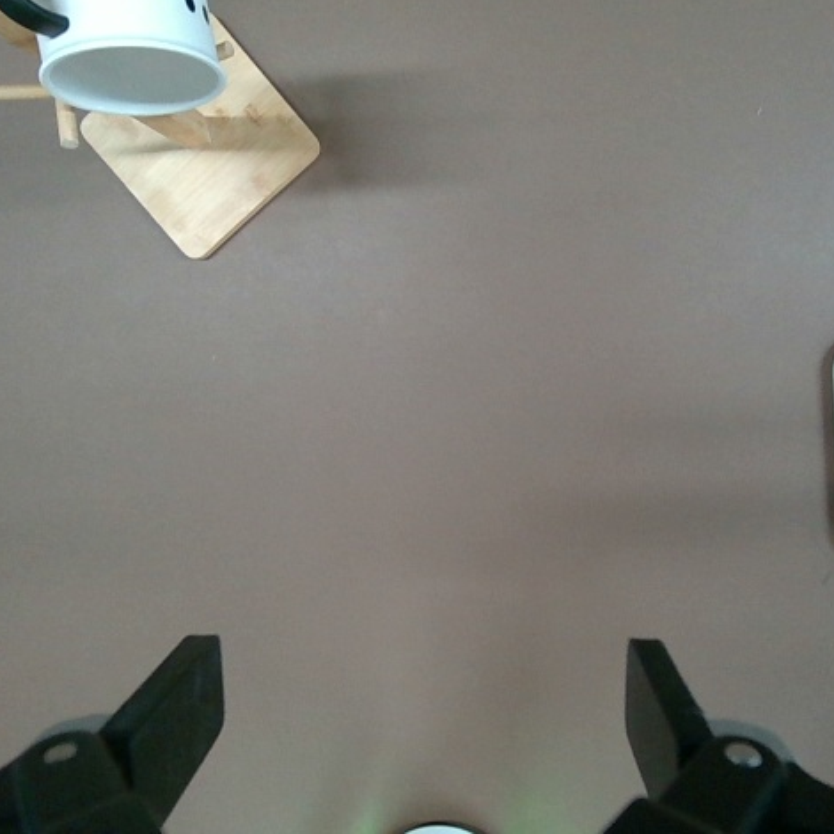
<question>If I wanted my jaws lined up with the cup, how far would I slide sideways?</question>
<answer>Left by 15.8 cm.</answer>
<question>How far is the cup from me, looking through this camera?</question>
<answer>Approximately 33.9 cm.</answer>
